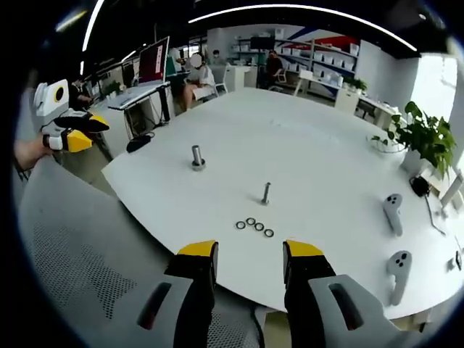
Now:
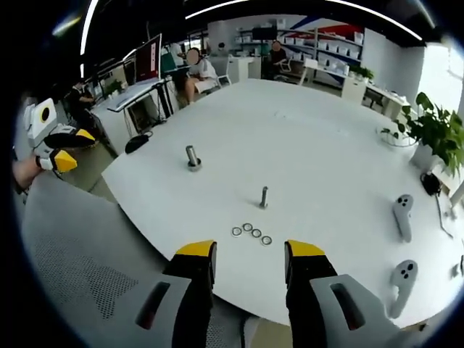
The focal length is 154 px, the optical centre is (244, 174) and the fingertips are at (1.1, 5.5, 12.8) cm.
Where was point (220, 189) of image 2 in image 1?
[224, 187]
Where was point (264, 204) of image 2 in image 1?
[265, 200]
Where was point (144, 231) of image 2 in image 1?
[147, 224]
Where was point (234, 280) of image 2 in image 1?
[238, 272]
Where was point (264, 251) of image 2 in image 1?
[267, 243]
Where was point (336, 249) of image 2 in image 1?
[332, 242]
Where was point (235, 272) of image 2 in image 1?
[239, 264]
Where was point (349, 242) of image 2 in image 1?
[344, 237]
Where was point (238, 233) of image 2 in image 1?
[242, 226]
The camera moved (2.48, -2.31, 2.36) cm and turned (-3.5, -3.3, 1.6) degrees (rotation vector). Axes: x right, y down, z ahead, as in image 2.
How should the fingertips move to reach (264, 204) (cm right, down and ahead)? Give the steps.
Same point in image 1: (265, 200)
Lens distortion: small
With the camera's turn undone = (265, 200) rotated by (3.5, 3.3, -1.6) degrees = (274, 190)
Parallax in y = 190 - 204 = -14 px
Pixels from centre = 190 - 174 = 16 px
Depth = (focal length · move down - pixels from centre · move ahead) / parallax = (154 · (-2.31) - 16 · 2.36) / (-14) = (-355.74 - 37.76) / (-14) = -393.5 / (-14) = 28.1 cm
Right of the camera = (x - centre x) · depth / focal length = (264 - 244) · 28.1 / 154 = 3.6 cm
Down from the camera = (y - centre y) · depth / focal length = (204 - 174) · 28.1 / 154 = 5.5 cm
From the fingertips = (right, down, depth) - fingertips = (3.6, 5.5, 28.1) - (1.1, 5.5, 12.8) = (2.5, 0.0, 15.3) cm
If I closed now, would that point be between the fingertips? no
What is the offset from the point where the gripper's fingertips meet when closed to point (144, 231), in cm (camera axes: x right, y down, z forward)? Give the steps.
Same point in image 1: (147, 224)
Lens distortion: too large to triangulate
Depth ≈ 25.8 cm
Right of the camera ≈ -21.0 cm
Down from the camera ≈ 12.0 cm
From the fingertips = (right, down, depth) - fingertips = (-21.0, 12.0, 25.8) - (1.1, 5.5, 12.8) = (-22.1, 6.5, 13.0) cm
If I closed now, would that point be between the fingertips? no
